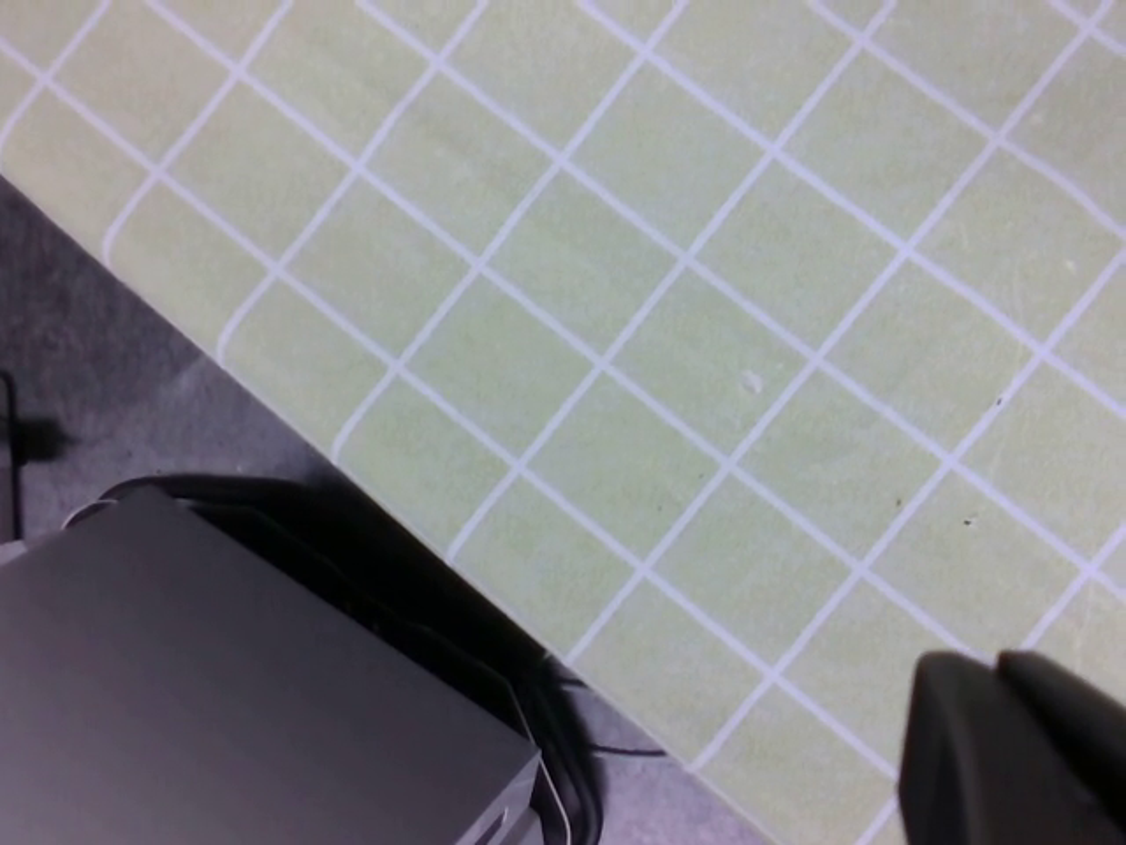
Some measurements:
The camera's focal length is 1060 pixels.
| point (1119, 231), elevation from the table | 0 centimeters |
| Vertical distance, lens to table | 32 centimeters |
